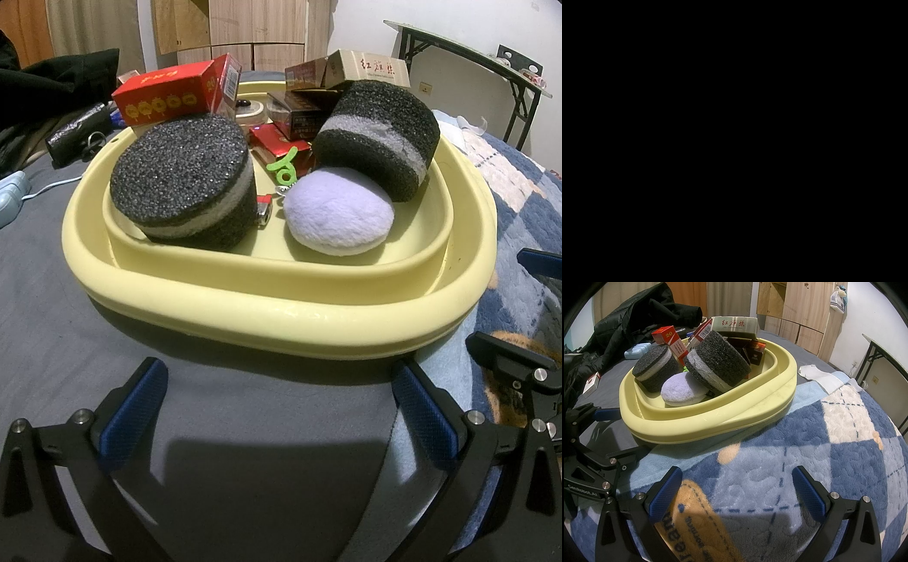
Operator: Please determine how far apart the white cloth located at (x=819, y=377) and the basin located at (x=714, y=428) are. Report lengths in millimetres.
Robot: Roughly 203 mm.
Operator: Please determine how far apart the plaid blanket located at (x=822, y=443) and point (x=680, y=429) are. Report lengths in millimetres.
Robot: Roughly 132 mm.
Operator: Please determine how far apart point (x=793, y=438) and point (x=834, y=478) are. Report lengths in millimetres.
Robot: Roughly 59 mm.
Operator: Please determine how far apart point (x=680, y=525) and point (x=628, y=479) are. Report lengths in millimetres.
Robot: Roughly 73 mm.
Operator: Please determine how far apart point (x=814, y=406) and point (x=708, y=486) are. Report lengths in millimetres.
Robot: Roughly 147 mm.
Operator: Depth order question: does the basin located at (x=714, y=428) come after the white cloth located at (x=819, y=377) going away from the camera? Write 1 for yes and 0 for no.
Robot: 0
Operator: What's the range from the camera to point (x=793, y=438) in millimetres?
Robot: Roughly 120 mm.
